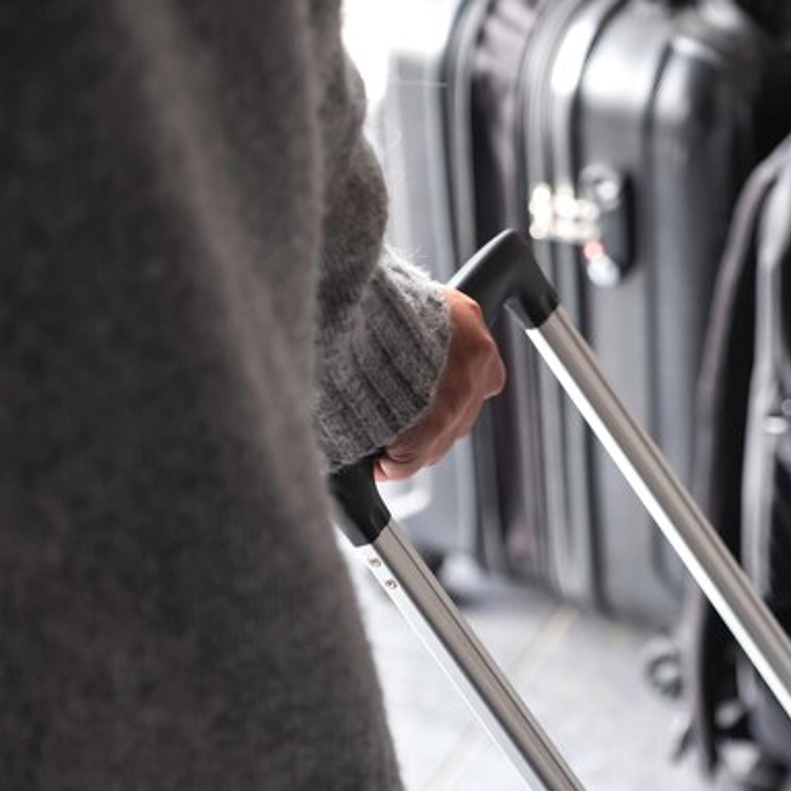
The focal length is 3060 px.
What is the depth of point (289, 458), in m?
1.27
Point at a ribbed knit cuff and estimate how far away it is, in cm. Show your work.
Position in the image: (382, 363)
Edges: (332, 468), (421, 270)
Size in pixels = √((421 − 332)² + (468 − 270)²) = 217 px
Actual size ≈ 10.6 cm
Depth = focal length × actual size / size in pixels = 3060 × 10.6 / 217 = 149.5 cm
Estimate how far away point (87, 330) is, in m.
1.19
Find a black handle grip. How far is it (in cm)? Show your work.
Position in the image: (493, 293)
Edges: (340, 528), (530, 248)
Size in pixels = √((530 − 340)² + (528 − 248)²) = 338 px
Actual size ≈ 17.7 cm
Depth = focal length × actual size / size in pixels = 3060 × 17.7 / 338 = 160.2 cm
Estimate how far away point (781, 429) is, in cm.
223.1
